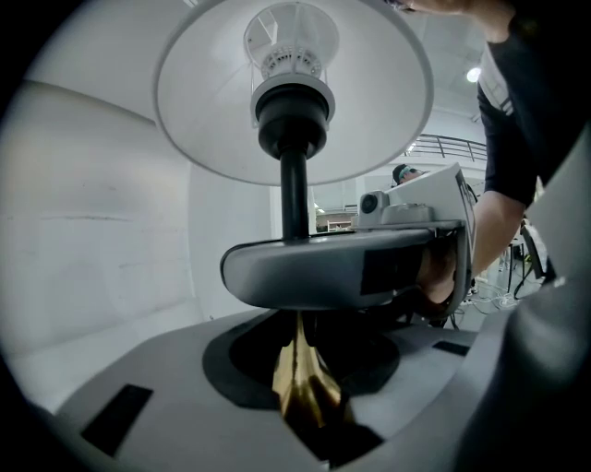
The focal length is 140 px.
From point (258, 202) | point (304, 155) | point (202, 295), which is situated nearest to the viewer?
point (304, 155)

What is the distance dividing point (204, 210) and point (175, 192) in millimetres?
102

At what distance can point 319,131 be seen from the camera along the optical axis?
66 millimetres

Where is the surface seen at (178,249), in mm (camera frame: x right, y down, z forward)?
(-286, 31, 272)

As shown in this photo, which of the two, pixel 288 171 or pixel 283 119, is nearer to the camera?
pixel 283 119

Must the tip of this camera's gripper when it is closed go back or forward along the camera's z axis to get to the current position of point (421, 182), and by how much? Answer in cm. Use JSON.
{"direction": "back", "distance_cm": 3.6}

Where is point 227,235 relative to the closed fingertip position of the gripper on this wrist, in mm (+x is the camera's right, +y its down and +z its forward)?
(-148, -56, 151)

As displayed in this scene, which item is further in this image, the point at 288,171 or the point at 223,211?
the point at 223,211

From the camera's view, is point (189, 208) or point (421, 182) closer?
point (421, 182)

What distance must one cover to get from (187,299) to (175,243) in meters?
0.142

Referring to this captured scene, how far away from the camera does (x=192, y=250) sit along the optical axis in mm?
291

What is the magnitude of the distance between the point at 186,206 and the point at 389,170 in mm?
4150

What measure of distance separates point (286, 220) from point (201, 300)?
367mm

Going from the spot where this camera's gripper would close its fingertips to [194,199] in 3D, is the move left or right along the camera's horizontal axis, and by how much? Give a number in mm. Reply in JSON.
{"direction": "left", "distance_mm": 258}

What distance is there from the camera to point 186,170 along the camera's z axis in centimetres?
28.2

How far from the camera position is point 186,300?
273 millimetres

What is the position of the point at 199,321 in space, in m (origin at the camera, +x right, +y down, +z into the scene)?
(-0.256, 0.222, 0.282)

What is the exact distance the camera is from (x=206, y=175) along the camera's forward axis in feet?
0.910

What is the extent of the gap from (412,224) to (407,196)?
0.027m

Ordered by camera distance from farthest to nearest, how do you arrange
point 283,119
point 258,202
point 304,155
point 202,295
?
point 202,295 → point 258,202 → point 304,155 → point 283,119

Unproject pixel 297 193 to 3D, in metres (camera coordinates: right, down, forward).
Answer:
(0.000, -0.022, 0.067)

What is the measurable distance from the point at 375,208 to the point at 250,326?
4.97 inches

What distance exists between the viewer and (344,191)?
3.856 m

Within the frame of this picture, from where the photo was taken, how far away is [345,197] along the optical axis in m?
3.851

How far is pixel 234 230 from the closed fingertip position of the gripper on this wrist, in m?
0.208

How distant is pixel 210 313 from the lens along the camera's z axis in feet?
0.930

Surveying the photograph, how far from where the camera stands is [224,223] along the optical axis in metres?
0.262
